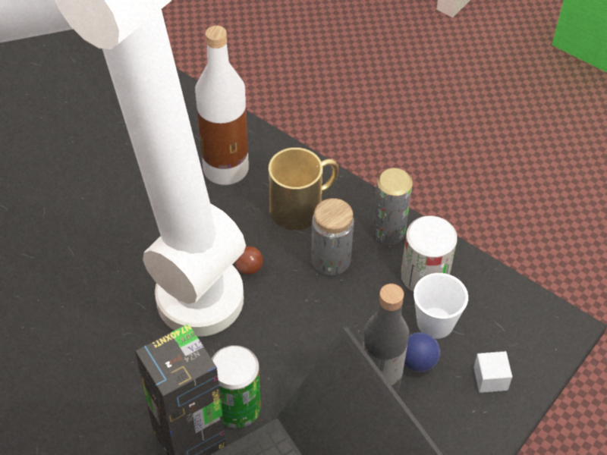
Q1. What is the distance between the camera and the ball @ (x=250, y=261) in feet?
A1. 5.4

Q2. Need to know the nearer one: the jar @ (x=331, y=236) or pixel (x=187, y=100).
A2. jar @ (x=331, y=236)

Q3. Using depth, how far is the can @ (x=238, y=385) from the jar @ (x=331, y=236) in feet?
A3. 0.9

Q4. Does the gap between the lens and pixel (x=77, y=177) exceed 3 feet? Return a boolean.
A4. true

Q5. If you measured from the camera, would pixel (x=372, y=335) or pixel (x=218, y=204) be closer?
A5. pixel (x=372, y=335)

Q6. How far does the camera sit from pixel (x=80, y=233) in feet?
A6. 5.6

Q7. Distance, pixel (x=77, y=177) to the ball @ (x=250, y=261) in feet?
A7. 1.2

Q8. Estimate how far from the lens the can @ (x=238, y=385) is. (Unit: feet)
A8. 4.6

